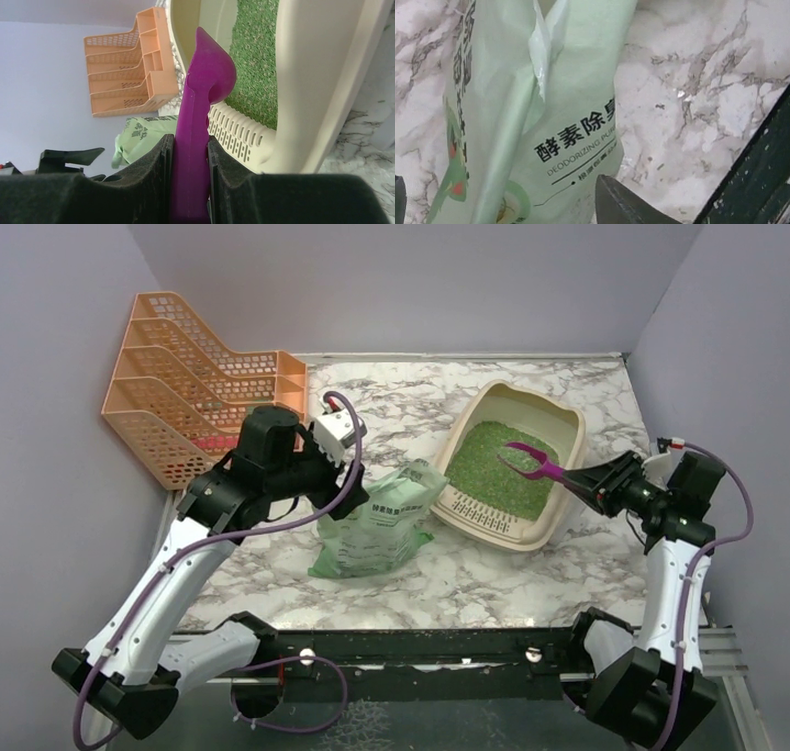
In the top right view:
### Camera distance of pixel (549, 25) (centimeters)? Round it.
19 cm

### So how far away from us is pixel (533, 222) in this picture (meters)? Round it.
0.23 m

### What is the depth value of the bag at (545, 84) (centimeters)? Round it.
18 cm

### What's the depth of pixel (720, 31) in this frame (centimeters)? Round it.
48 cm

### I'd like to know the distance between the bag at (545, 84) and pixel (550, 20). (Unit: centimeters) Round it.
3 cm

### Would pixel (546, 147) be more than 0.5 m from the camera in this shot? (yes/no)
no

